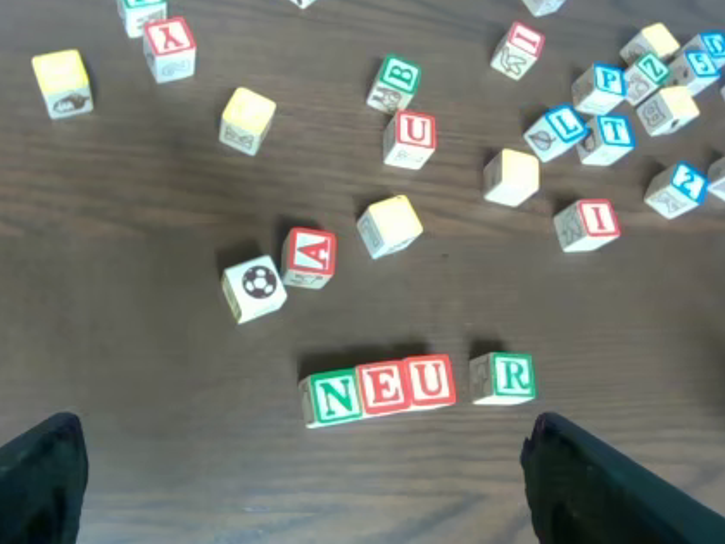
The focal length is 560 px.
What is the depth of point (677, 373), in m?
0.42
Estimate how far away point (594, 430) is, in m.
0.39
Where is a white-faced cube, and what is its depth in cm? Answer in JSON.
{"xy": [679, 187], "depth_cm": 44.9}
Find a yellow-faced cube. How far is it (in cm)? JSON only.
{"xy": [249, 111], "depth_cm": 38.6}
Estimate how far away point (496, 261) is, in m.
0.42
